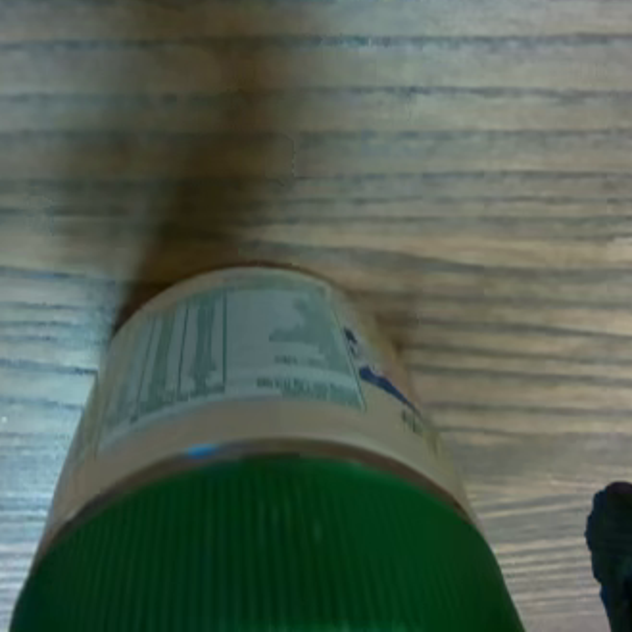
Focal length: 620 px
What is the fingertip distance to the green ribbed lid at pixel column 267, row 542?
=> 2.6 cm
